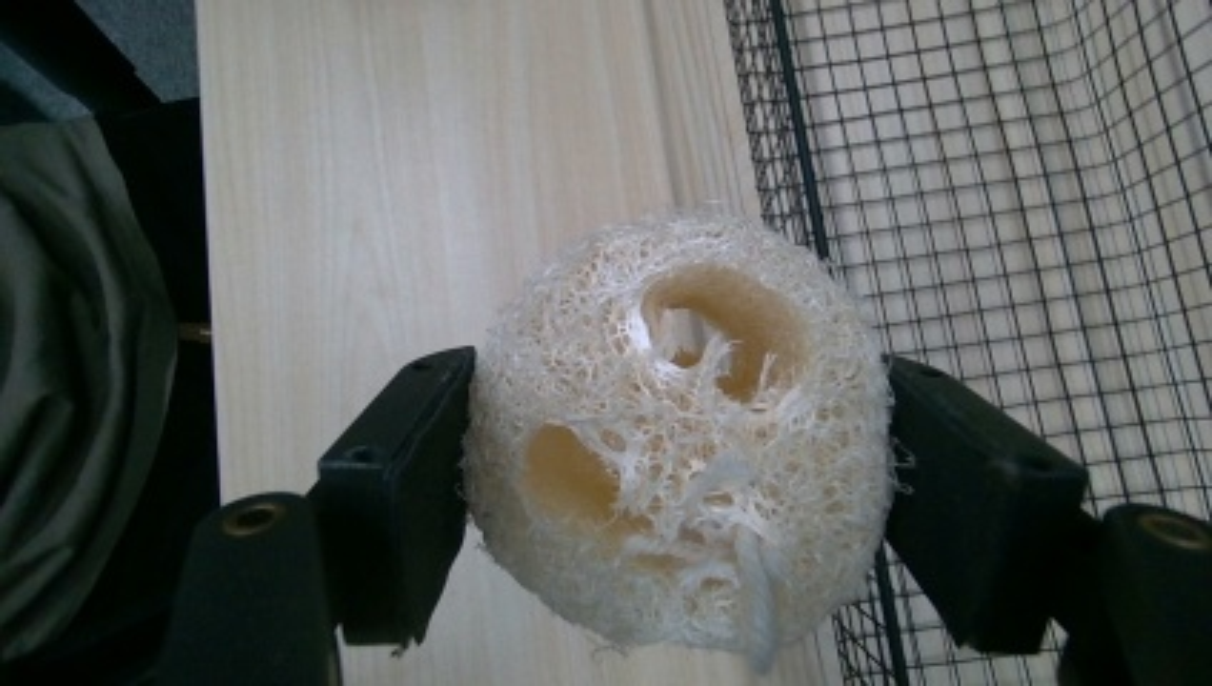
[request] With the gripper opened to 4 inches, will the loofah sponge fit between the fingers? Answer in JSON.
[reply] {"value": true}
[request] Work out how far the loofah sponge is from the camera's viewpoint. (Unit: inches) Answer in JSON.
[reply] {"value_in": 2.8}
